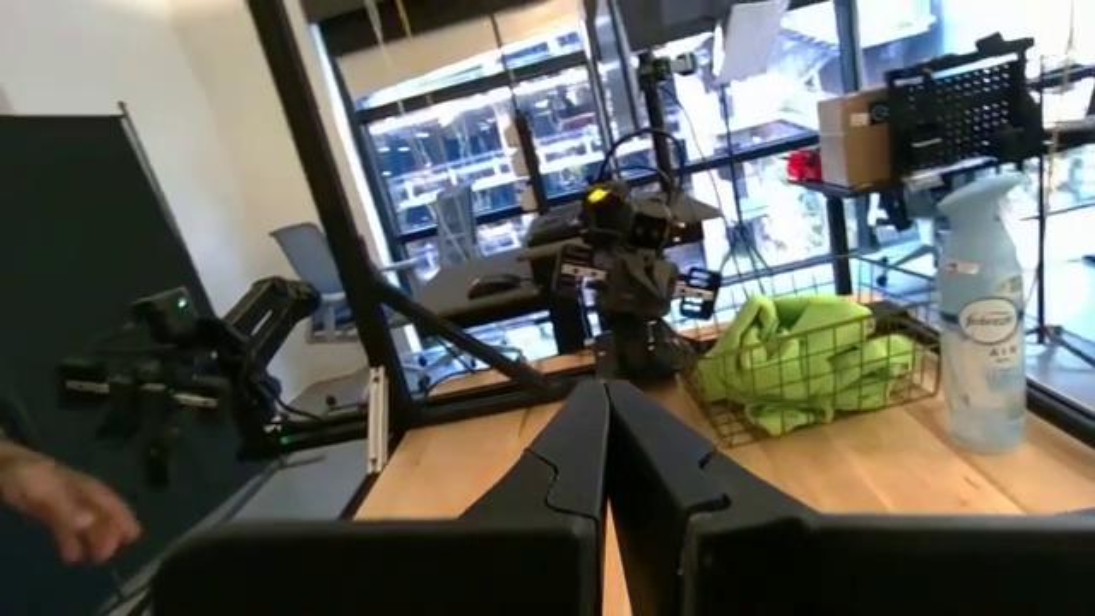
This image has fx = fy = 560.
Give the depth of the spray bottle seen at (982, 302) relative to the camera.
~17.8 inches.

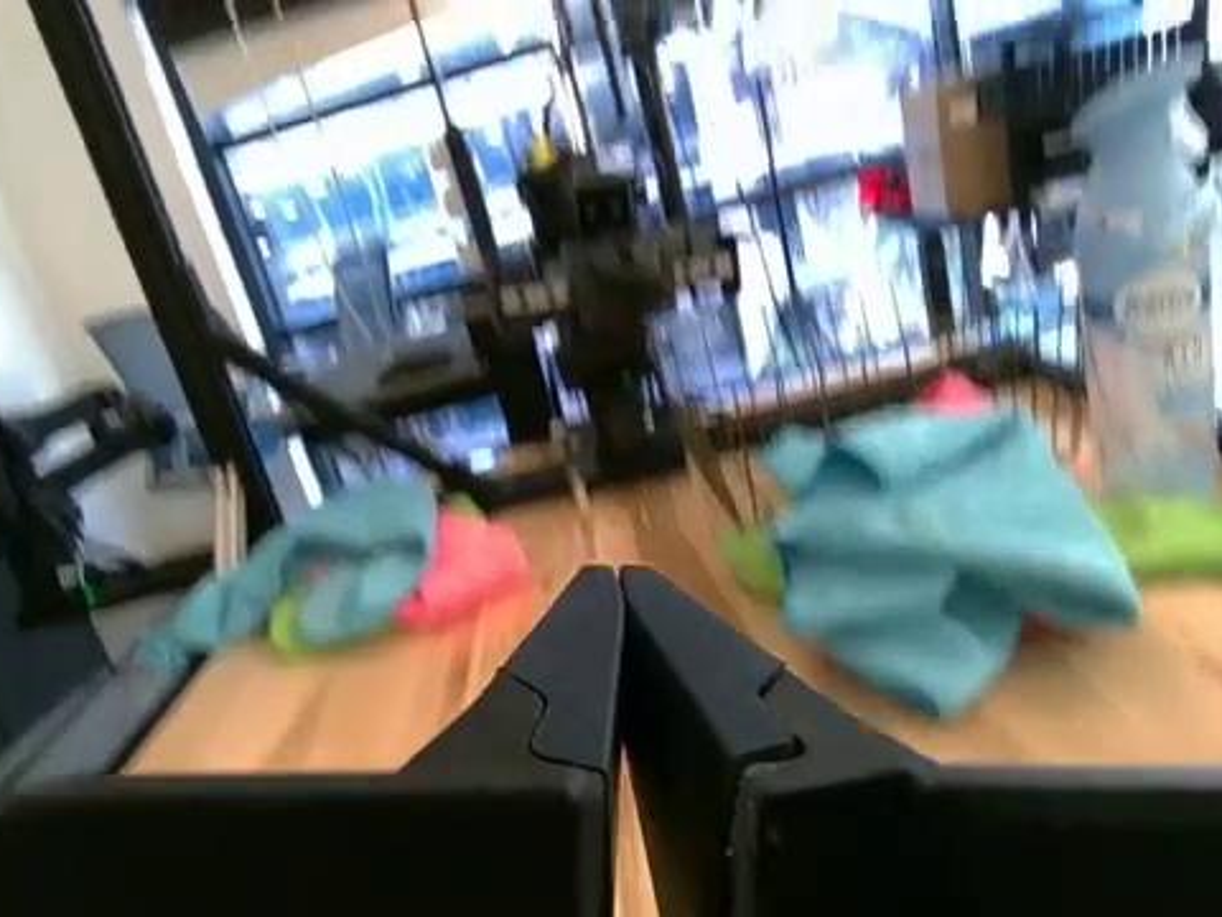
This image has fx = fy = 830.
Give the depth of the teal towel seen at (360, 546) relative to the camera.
~25.1 inches.

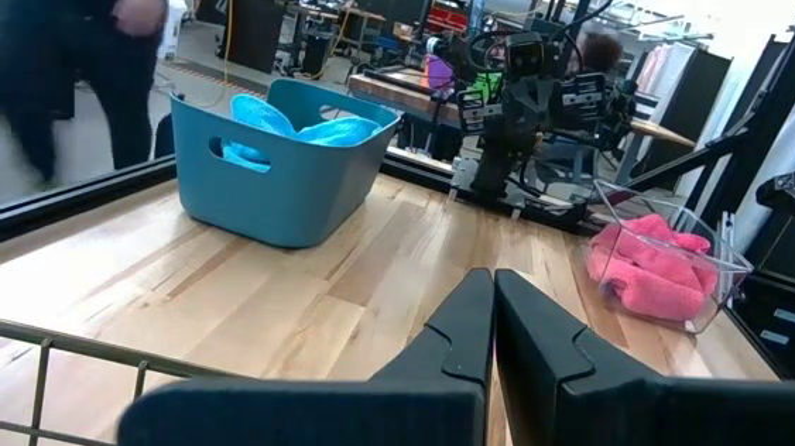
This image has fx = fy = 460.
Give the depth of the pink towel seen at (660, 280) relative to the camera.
~21.1 inches.

